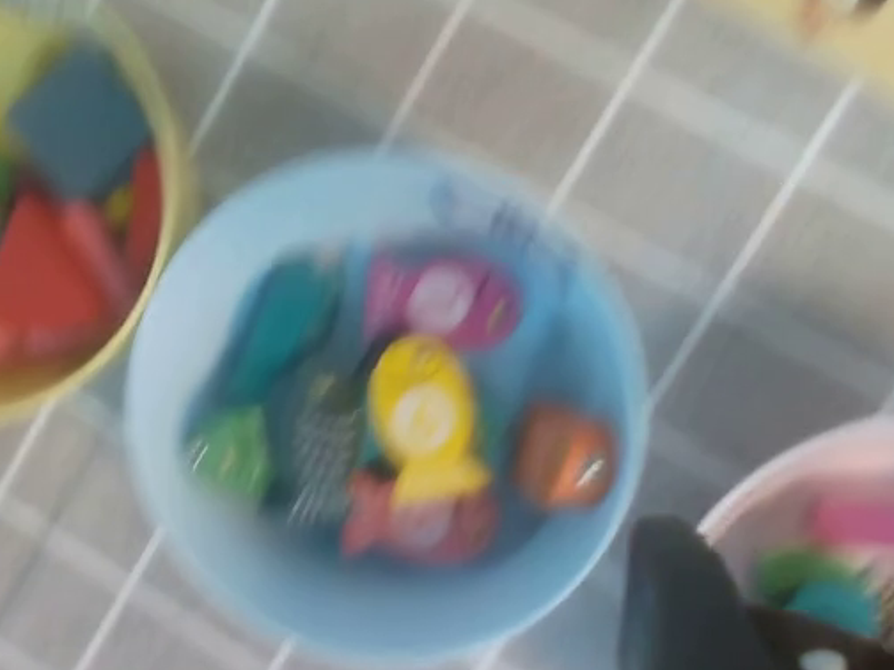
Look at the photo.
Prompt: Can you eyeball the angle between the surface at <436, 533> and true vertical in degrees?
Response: 61°

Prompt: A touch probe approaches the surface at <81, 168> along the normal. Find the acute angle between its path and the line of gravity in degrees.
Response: 12°

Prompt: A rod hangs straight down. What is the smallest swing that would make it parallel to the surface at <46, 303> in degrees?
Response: 82°

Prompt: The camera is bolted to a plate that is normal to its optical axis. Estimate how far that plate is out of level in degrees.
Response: 11°

